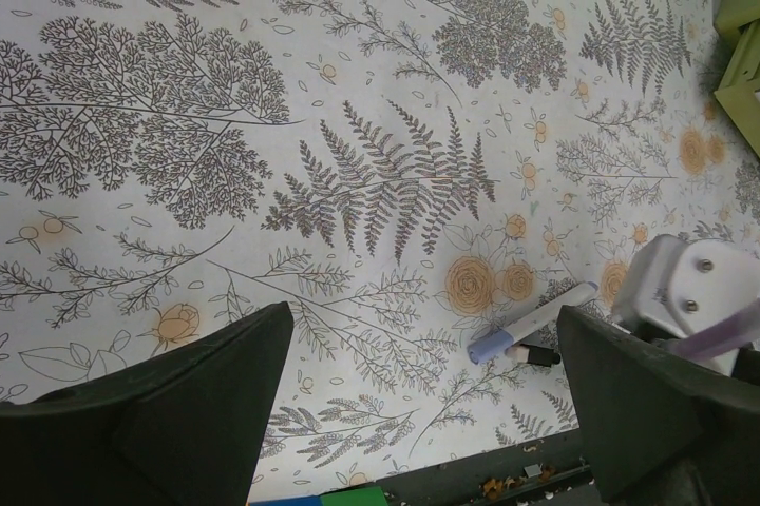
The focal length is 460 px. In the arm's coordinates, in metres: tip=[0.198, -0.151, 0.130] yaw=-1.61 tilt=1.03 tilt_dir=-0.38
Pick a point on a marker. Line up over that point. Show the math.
Marker: pixel (494, 343)
Where the gripper would land: (318, 303)
Error right in the picture ≈ 0.117 m
Error up in the picture ≈ -0.027 m
Picture right, in the arm's axes = (cos(yaw), sin(yaw)) = (cos(-1.61), sin(-1.61)) = (-0.039, -0.999)
Picture up, in the arm's axes = (-sin(yaw), cos(yaw)) = (0.999, -0.039)
Move = error right * picture right + error up * picture up = 0.117 * (-0.039, -0.999) + (-0.027) * (0.999, -0.039) = (-0.032, -0.116) m
Target = tip + move = (0.198, -0.151) + (-0.032, -0.116) = (0.166, -0.267) m
Length of the move = sqrt((-0.032)^2 + (-0.116)^2) = 0.120 m
Lined up to begin with (within 0.02 m)? 0.120 >= 0.02, so no
